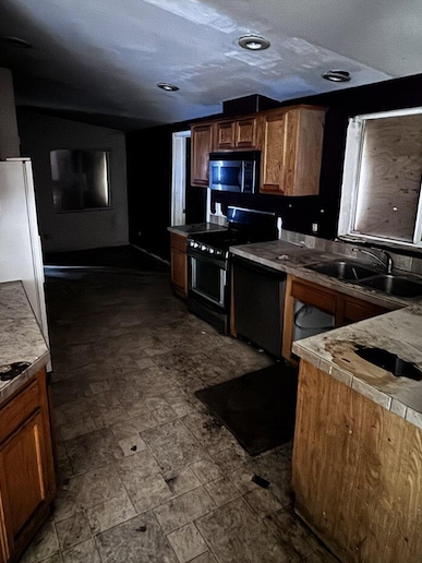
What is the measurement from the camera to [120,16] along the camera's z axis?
1.91m

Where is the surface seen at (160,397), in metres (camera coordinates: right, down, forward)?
(-0.39, 0.83, 2.78)

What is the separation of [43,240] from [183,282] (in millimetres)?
3636

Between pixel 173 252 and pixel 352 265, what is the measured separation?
218cm

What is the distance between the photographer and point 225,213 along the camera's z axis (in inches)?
176

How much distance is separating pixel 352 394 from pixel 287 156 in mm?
2154

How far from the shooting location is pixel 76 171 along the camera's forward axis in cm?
671

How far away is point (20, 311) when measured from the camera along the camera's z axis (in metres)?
1.96

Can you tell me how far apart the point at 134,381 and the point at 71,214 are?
4.83m

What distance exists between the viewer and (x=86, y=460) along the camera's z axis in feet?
7.15

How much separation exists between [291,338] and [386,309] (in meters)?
0.93

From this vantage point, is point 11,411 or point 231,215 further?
point 231,215

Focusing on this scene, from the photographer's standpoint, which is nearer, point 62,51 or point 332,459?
point 332,459

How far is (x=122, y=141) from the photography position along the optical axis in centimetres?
699

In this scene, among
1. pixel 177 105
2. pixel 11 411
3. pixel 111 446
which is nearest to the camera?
pixel 11 411

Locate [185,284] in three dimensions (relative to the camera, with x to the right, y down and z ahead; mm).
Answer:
(-324, 8, 4416)

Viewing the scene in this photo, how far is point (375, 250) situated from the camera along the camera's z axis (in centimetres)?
294

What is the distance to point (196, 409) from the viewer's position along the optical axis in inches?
105

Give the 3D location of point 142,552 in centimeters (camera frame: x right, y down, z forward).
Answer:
(-32, 118, 172)

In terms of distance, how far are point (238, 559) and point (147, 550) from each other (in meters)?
0.39

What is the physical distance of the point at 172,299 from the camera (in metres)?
4.66

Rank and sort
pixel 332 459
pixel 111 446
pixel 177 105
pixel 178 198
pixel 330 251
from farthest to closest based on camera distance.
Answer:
1. pixel 178 198
2. pixel 177 105
3. pixel 330 251
4. pixel 111 446
5. pixel 332 459

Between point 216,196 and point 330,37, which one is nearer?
point 330,37
